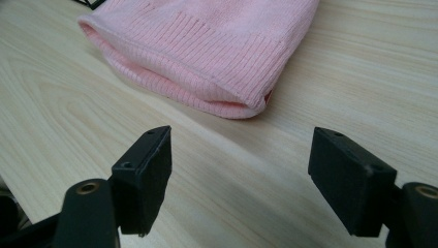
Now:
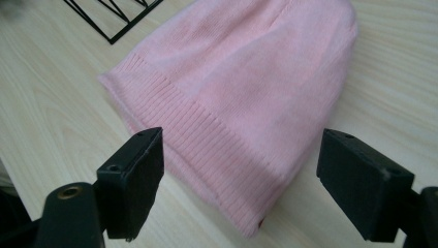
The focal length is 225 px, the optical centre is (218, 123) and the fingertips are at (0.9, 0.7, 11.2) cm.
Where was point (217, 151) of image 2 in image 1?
[209, 47]
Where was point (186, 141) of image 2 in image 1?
[175, 47]
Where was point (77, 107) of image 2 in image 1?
[57, 64]
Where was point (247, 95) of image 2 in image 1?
[235, 0]
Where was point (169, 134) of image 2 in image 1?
[157, 45]
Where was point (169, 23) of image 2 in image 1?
out of view
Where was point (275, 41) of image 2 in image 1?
out of view
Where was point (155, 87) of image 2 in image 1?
[139, 11]
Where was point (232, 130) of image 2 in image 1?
[223, 32]
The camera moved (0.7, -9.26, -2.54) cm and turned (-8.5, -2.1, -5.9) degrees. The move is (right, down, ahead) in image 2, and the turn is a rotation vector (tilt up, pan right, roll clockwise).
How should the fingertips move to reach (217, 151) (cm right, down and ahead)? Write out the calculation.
Same point in image 1: (209, 47)
Lens distortion: small
Corrected for the turn = (209, 47) rotated by (8.5, 2.1, 5.9) degrees = (227, 7)
Disparity in y = 7 - 151 = -144 px
Pixels from centre = 7 - 123 = -116 px
Depth = (focal length * move down - pixels from centre * move ahead) / disparity = (225 * (-9.26) - (-116) * (-2.54)) / (-144) = (-2083.5 - 294.64) / (-144) = -2378.14 / (-144) = 16.5 cm
Right of the camera = (x - centre x) * depth / focal length = (217 - 218) * 16.5 / 225 = -0.1 cm
Down from the camera = (y - centre y) * depth / focal length = (151 - 123) * 16.5 / 225 = 2.1 cm
Offset = (right, down, depth) - fingertips = (-0.1, 2.1, 16.5) - (0.9, 0.7, 11.2) = (-1.0, 1.4, 5.3) cm
Between the fingers? no
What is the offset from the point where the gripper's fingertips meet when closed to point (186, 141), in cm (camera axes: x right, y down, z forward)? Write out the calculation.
Same point in image 1: (175, 47)
Lens distortion: small
Corrected for the turn = (175, 47) rotated by (8.5, 2.1, 5.9) degrees = (191, 4)
Disparity in y = 4 - 141 = -137 px
Pixels from centre = 4 - 123 = -119 px
Depth = (focal length * move down - pixels from centre * move ahead) / disparity = (225 * (-9.26) - (-119) * (-2.54)) / (-137) = (-2083.5 - 302.26) / (-137) = -2385.76 / (-137) = 17.4 cm
Right of the camera = (x - centre x) * depth / focal length = (186 - 218) * 17.4 / 225 = -2.5 cm
Down from the camera = (y - centre y) * depth / focal length = (141 - 123) * 17.4 / 225 = 1.4 cm
Offset = (right, down, depth) - fingertips = (-2.5, 1.4, 17.4) - (0.9, 0.7, 11.2) = (-3.4, 0.7, 6.2) cm
Between the fingers? no
